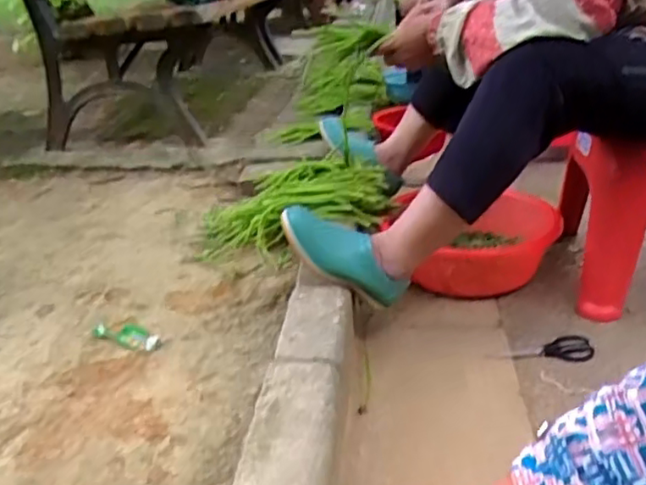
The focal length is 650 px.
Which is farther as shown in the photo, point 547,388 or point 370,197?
point 370,197

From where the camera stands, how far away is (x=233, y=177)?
1.76 metres

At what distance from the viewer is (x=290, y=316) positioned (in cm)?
90.0

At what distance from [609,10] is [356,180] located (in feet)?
1.86

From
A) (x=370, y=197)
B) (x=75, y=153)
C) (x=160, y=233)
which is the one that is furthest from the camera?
(x=75, y=153)

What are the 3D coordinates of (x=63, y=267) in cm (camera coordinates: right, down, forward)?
(-51.1, 4.9, 131.4)

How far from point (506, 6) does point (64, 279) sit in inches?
36.19

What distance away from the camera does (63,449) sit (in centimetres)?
79.9

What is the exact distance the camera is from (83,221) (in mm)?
1529

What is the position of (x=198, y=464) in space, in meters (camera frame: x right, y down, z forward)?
(-0.142, 0.253, 0.752)

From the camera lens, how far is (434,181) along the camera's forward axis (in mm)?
973

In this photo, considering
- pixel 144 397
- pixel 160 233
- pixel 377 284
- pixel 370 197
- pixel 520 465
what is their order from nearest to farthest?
pixel 520 465, pixel 144 397, pixel 377 284, pixel 370 197, pixel 160 233

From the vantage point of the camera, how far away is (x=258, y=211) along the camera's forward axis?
132.7cm

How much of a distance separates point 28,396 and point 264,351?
326 millimetres

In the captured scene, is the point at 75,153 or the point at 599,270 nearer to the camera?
the point at 599,270

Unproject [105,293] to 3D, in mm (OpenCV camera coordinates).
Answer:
(-389, 92, 1190)

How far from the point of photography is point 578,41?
88.9 centimetres

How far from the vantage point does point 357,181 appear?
1298 millimetres

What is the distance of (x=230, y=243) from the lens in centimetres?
137.8

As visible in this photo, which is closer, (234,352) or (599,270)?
(234,352)

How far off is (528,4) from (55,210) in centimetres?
114.0

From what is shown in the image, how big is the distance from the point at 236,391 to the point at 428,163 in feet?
3.92

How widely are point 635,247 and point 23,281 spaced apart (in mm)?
1099
